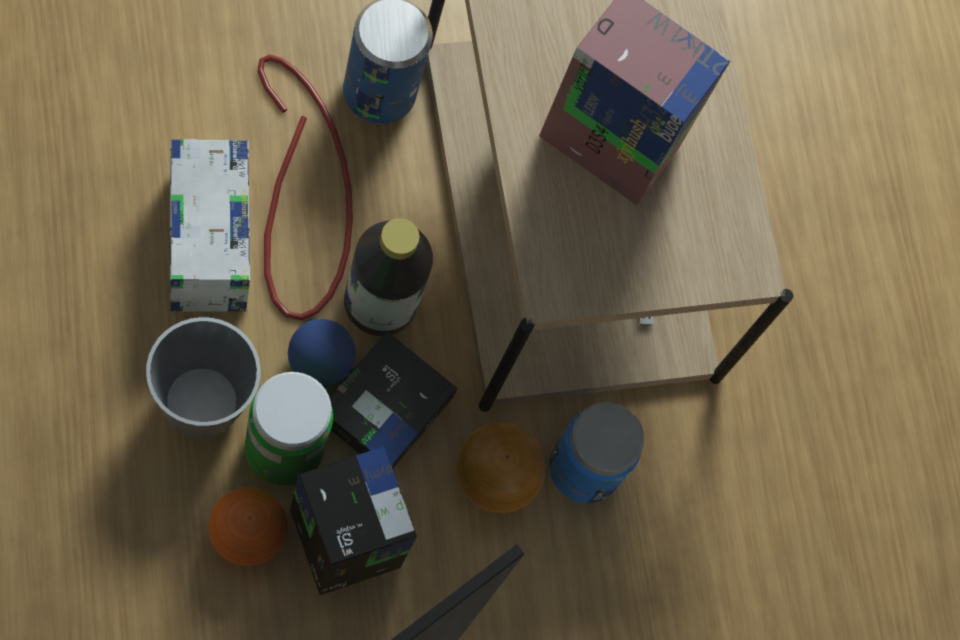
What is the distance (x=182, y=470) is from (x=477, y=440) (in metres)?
0.246

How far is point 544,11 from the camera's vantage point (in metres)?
1.626

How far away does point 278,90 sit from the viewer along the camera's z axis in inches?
71.19

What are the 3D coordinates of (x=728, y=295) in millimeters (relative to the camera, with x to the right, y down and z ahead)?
(191, -19, 1570)

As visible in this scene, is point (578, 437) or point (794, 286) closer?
point (578, 437)

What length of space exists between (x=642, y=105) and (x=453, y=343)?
1.231ft

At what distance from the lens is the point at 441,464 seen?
5.641 feet

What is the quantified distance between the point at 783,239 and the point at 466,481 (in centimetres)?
38.7

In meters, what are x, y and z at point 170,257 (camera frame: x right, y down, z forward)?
(-0.256, -0.052, 1.689)

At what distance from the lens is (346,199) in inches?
70.05

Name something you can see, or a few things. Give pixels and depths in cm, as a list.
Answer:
- box [352,520]: 157.0 cm

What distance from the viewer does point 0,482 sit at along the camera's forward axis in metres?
1.660

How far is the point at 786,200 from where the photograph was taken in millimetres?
1847

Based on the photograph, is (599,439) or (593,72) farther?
(599,439)

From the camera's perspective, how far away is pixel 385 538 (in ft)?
5.149

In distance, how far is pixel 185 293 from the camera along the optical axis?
1.687 meters

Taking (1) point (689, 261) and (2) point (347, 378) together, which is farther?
(2) point (347, 378)

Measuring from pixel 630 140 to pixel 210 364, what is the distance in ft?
1.397
